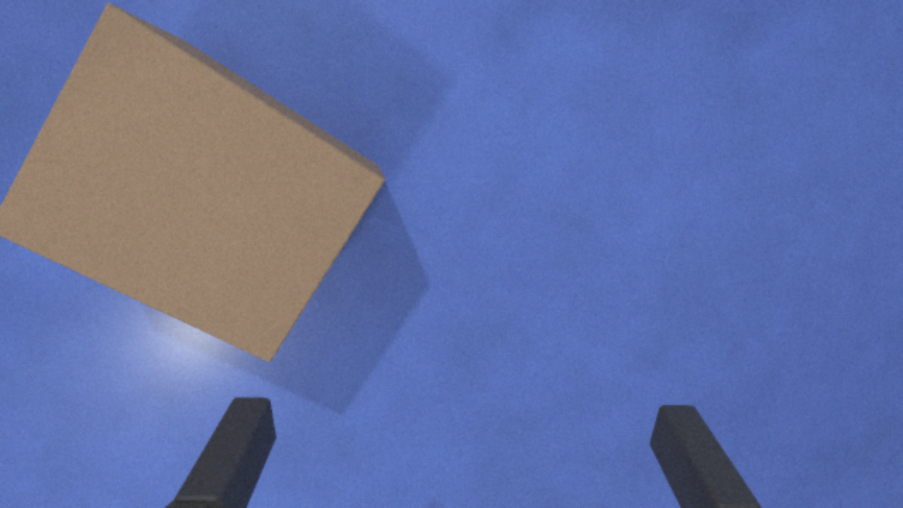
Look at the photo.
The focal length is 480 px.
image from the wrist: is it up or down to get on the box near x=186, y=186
up

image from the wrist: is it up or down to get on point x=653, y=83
up

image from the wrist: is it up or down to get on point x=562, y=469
down

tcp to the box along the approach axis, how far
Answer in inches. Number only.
3.9

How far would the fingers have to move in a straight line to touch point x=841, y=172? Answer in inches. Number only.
14.9

